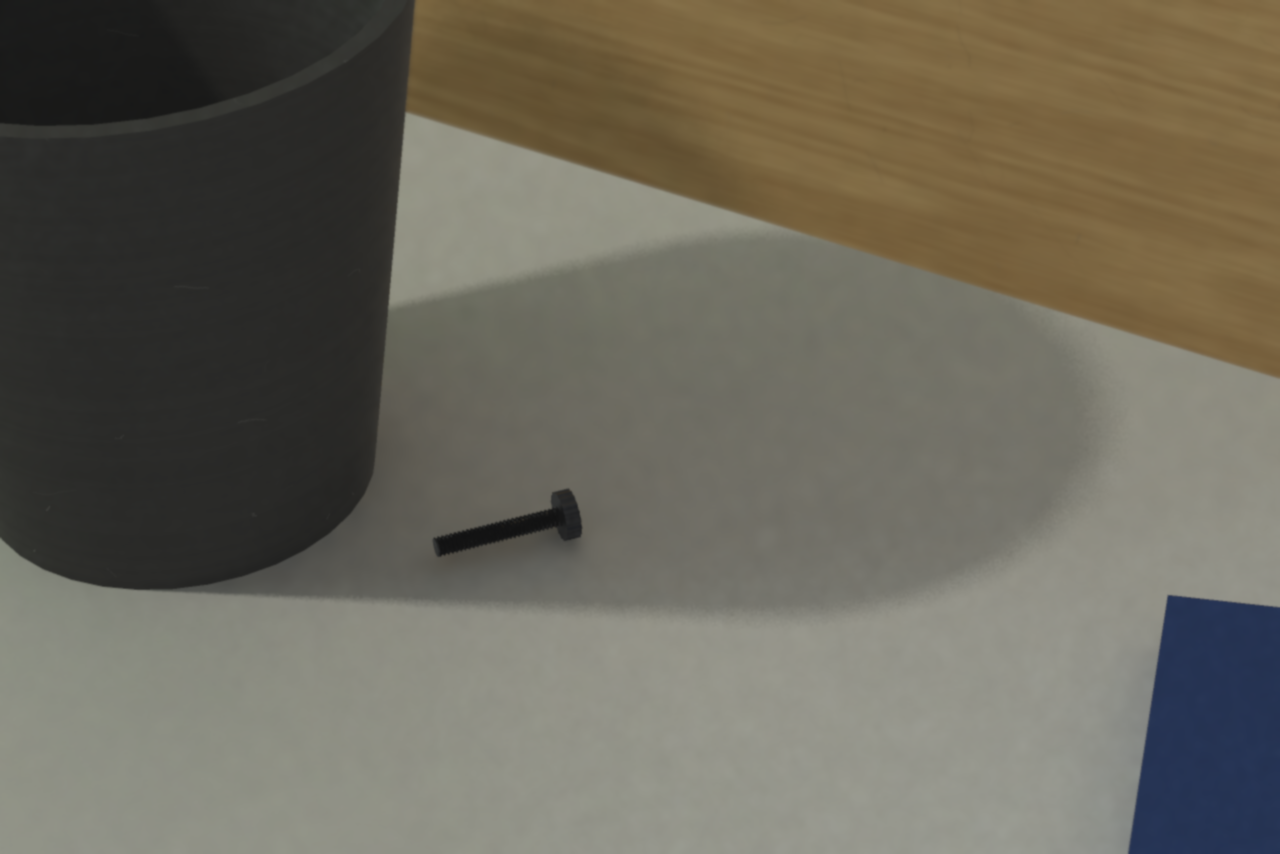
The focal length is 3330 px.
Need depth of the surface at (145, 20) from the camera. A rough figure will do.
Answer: 48cm
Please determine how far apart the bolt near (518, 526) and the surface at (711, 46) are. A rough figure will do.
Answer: 41cm
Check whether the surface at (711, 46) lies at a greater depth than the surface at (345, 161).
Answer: Yes
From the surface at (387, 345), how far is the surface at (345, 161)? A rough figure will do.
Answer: 8cm
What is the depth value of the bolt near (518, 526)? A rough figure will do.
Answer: 47cm
